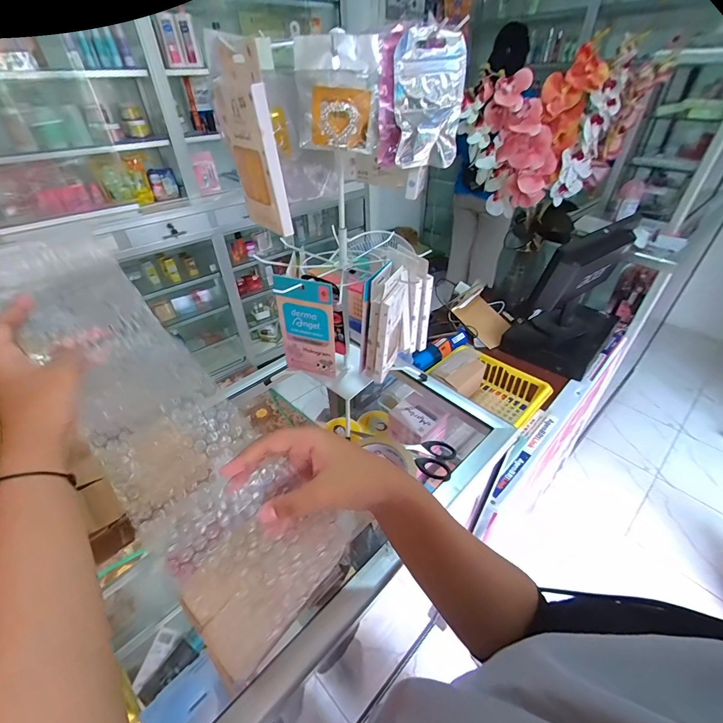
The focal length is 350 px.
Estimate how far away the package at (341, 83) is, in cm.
26.8
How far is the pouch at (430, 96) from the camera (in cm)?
30.0
